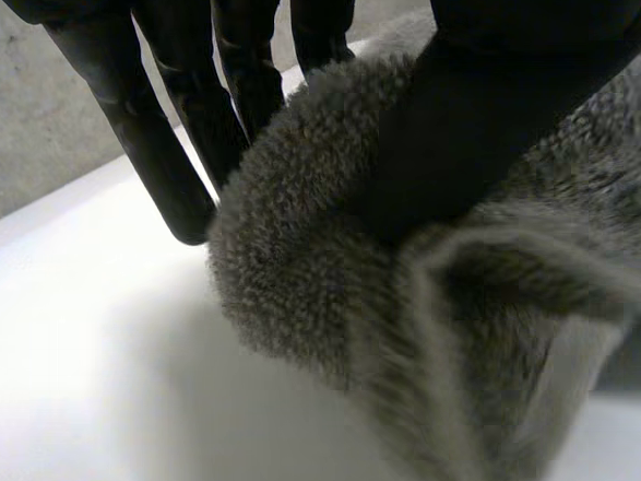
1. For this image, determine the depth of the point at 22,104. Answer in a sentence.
Looking through the camera, the point at 22,104 is about 48.6 cm away.
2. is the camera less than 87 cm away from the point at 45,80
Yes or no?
Yes
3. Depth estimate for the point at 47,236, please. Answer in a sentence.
The photo places the point at 47,236 at a depth of 40.5 cm.
